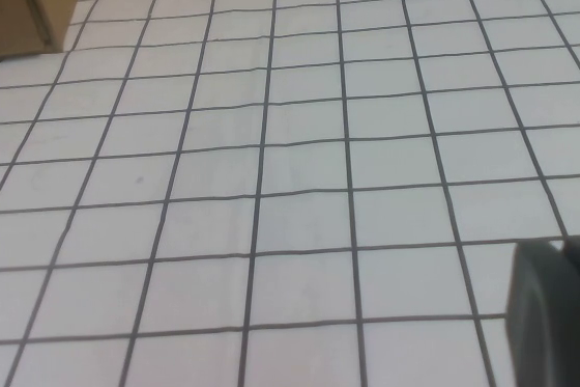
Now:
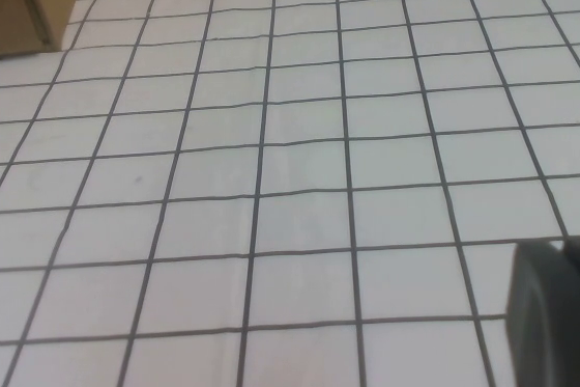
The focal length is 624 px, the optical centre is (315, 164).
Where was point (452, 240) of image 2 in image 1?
[452, 239]
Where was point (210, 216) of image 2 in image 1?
[212, 216]
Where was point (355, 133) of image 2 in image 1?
[356, 134]
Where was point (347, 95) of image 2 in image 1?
[348, 96]
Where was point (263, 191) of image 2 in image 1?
[264, 191]
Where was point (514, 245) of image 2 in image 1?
[514, 245]
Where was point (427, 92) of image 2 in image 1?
[427, 93]
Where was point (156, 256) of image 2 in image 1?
[158, 256]
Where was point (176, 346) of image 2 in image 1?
[178, 345]
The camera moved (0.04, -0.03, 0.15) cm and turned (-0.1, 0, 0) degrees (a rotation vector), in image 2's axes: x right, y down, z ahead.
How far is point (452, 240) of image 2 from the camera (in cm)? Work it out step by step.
Match in image 1: (452, 239)
Lens distortion: small
With the camera's turn undone = (452, 239) rotated by (0.1, 0, 0) degrees = (452, 238)
Shift in y = 238 − 240 = -2 px, too small to triangulate
Depth by eye ≈ 29.1 cm
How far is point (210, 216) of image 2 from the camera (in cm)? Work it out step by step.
Match in image 1: (212, 216)
Lens distortion: small
With the camera's turn undone = (212, 216) rotated by (0.1, 0, 0) degrees = (212, 215)
Shift in x = 212 − 210 = 2 px, too small to triangulate
Depth by eye ≈ 31.6 cm
